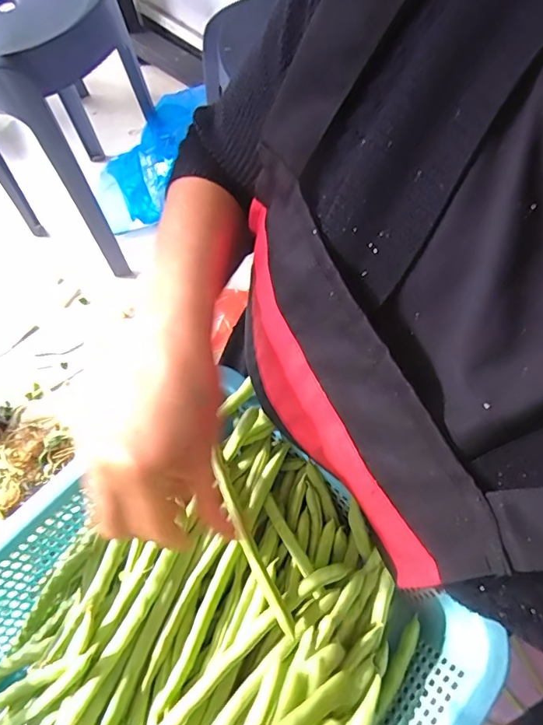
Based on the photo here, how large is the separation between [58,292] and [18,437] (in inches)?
12.66

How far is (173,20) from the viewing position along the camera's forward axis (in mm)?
1209

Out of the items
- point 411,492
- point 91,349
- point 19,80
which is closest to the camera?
point 411,492

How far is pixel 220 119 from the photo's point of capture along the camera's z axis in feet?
1.066

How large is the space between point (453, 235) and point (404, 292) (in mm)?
37

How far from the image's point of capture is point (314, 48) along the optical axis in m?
0.213

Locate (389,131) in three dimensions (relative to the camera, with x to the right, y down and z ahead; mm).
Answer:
(51, -99, 198)

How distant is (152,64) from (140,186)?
0.418 meters

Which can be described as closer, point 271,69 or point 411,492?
point 411,492

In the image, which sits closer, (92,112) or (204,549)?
(204,549)

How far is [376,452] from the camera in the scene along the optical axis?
0.785 ft

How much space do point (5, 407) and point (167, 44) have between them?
0.996 meters

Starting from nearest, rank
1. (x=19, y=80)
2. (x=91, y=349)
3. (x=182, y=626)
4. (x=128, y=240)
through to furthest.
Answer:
(x=182, y=626) < (x=19, y=80) < (x=91, y=349) < (x=128, y=240)

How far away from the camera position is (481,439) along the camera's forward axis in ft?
0.663

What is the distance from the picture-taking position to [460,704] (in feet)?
0.880

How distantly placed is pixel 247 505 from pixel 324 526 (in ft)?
0.195

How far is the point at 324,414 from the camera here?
26.0cm

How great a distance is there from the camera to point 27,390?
0.911 m

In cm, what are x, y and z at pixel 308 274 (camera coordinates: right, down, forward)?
(2.0, -4.7, 24.7)

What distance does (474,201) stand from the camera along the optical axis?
18.3 cm

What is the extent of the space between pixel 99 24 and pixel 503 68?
28.72 inches

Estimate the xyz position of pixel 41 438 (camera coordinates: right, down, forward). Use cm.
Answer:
(-42.3, 14.0, 85.0)
